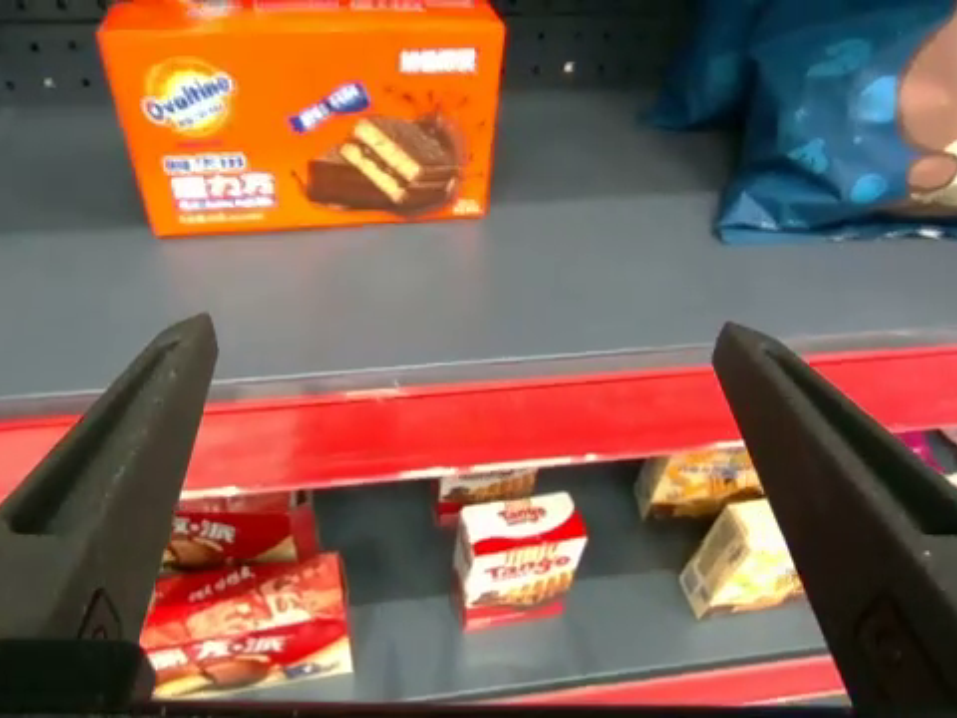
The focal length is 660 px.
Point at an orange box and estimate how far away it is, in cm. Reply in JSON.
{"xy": [310, 106], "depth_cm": 31.7}
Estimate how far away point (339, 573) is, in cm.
54.1
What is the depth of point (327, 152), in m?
0.334
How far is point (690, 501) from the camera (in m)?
0.690
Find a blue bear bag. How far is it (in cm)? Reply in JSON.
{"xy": [902, 142], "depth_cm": 32.8}
